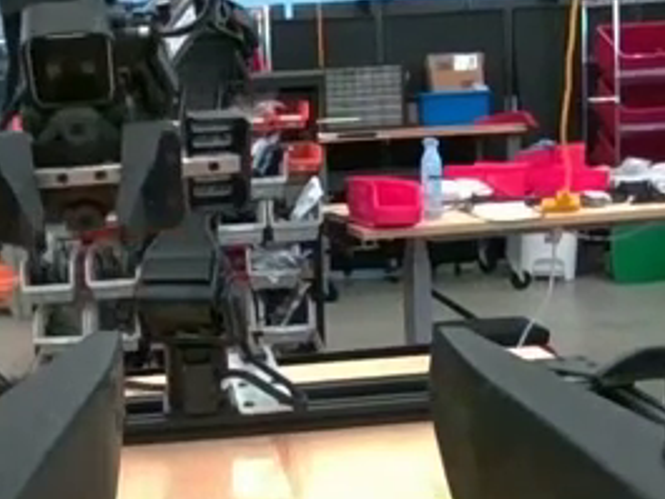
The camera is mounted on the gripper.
Input: what depth is the spot at (367, 81) at
Measure in meters.
Output: Looks like 4.12 m.
Input: Could you tell me how far apart the spot at (375, 495) and the spot at (397, 149) really are (meters)?
Output: About 3.57 m apart.
Input: Which has the larger distance to the camera, the spot at (425, 111) or the spot at (71, 33)?
Output: The farther one is the spot at (425, 111).
